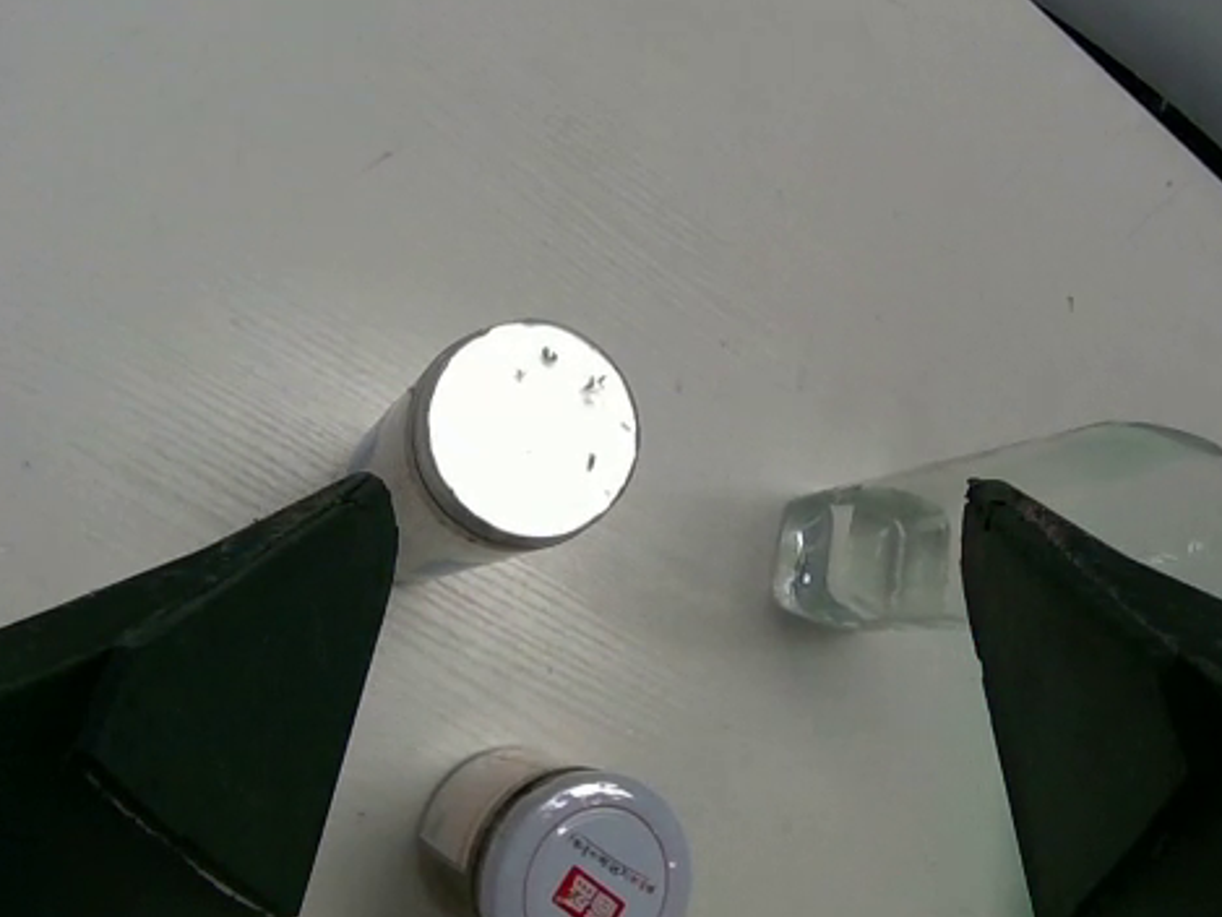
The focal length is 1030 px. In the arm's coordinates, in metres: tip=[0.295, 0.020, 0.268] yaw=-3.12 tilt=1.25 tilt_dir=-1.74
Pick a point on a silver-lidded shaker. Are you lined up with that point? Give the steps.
Silver-lidded shaker: at (527, 433)
Going straight down, the gripper lands at: (336, 626)
Gap right in the image ≈ 0.015 m
Gap up in the image ≈ 0.038 m
Image right, in the arm's axes = (cos(yaw), sin(yaw)) = (cos(-3.12), sin(-3.12)) = (-1.000, -0.022)
Image up, in the arm's axes = (-sin(yaw), cos(yaw)) = (0.022, -1.000)
Move = gap right × image right + gap up × image up = 0.015 × (-1.000, -0.022) + 0.038 × (0.022, -1.000) = (-0.014, -0.038) m
Goal = tip + move = (0.295, 0.020) + (-0.014, -0.038) = (0.281, -0.018) m
Length of the move = √((-0.014)² + (-0.038)²) = 0.040 m
Lined up (within 0.02 m)? 0.040 ≥ 0.02, so no
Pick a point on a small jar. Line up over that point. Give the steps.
Small jar: at (579, 879)
Going straight down, the gripper lands at: (336, 626)
Gap right in the image ≈ 0.057 m
Gap up in the image ≈ -0.074 m
Image right, in the arm's axes = (cos(yaw), sin(yaw)) = (cos(-3.12), sin(-3.12)) = (-1.000, -0.022)
Image up, in the arm's axes = (-sin(yaw), cos(yaw)) = (0.022, -1.000)
Move = gap right × image right + gap up × image up = 0.057 × (-1.000, -0.022) + (-0.074) × (0.022, -1.000) = (-0.059, 0.073) m
Goal = tip + move = (0.295, 0.020) + (-0.059, 0.073) = (0.236, 0.093) m
Length of the move = √((-0.059)² + 0.073²) = 0.094 m
Lined up to begin with (within 0.02 m)? 0.094 ≥ 0.02, so no
